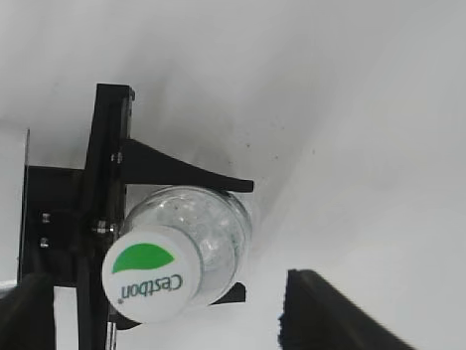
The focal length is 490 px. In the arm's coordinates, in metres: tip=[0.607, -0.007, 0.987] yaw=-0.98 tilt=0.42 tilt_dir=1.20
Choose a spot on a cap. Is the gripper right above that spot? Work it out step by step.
Cap: at (151, 274)
Spot straight below the gripper: (195, 277)
Error right in the picture ~ -0.013 m
Error up in the picture ~ 0.000 m
Picture right, in the arm's axes = (cos(yaw), sin(yaw)) = (cos(-0.98), sin(-0.98)) = (0.557, -0.830)
Picture up, in the arm's axes = (-sin(yaw), cos(yaw)) = (0.830, 0.557)
Move = error right * picture right + error up * picture up = -0.013 * (0.557, -0.830) + 0.000 * (0.830, 0.557) = (-0.007, 0.011) m
Target = tip + move = (0.607, -0.007) + (-0.007, 0.011) = (0.600, 0.004) m
Length of the move = sqrt((-0.007)**2 + 0.011**2) = 0.013 m
Lined up (within 0.02 m)? 0.013 < 0.02, so yes
